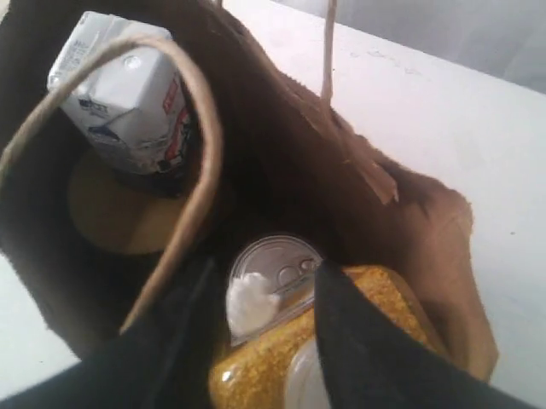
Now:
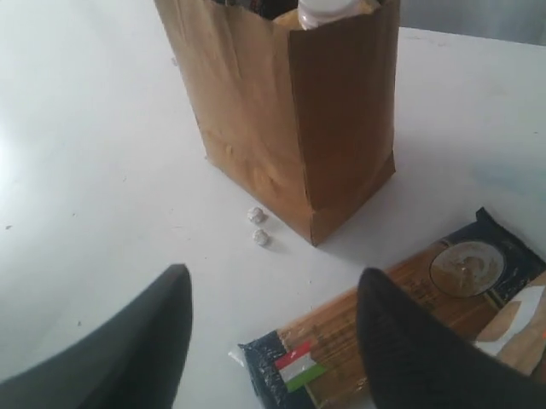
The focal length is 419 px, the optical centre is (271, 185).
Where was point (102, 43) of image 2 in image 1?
out of view
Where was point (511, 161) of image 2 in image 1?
[500, 291]
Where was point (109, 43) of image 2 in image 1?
out of view
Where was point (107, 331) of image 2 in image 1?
on the gripper
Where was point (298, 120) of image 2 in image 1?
out of view
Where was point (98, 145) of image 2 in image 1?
out of view
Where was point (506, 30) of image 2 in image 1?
[477, 52]
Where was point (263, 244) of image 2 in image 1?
out of view
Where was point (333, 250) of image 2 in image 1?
out of view
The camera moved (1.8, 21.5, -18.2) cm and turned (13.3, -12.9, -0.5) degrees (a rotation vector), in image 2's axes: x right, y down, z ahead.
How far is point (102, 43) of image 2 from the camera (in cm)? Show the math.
Same point in image 1: out of view, so can't triangulate
Depth by eye ≈ 86.9 cm
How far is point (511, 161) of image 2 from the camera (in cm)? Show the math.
Same point in image 1: (500, 291)
Lens distortion: small
Corrected for the turn = (500, 291) rotated by (-13.3, 12.9, 0.5) degrees = (676, 439)
Shift in y = 439 - 161 = 278 px
Pixels from centre = 439 - 185 = 254 px
Depth = (focal length × move down - pixels from centre × move ahead) / shift = (419 × 21.5 - 254 × (-18.2)) / 278 = (9008.5 - (-4622.8)) / 278 = 13631.3 / 278 = 49.0 cm
